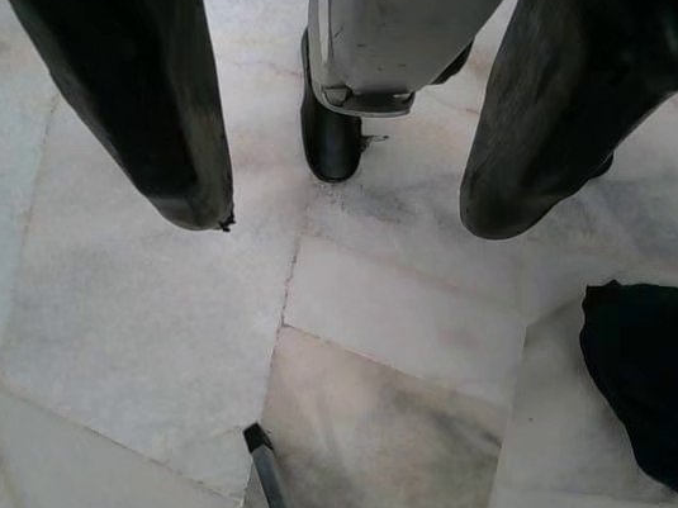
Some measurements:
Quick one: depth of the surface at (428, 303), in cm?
61.5 cm
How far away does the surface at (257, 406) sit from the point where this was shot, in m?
0.599 m
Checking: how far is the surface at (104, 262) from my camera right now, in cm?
59.8 cm
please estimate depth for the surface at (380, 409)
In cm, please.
60.9 cm
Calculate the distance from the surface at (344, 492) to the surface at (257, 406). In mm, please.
149 mm
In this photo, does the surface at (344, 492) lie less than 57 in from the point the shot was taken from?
yep
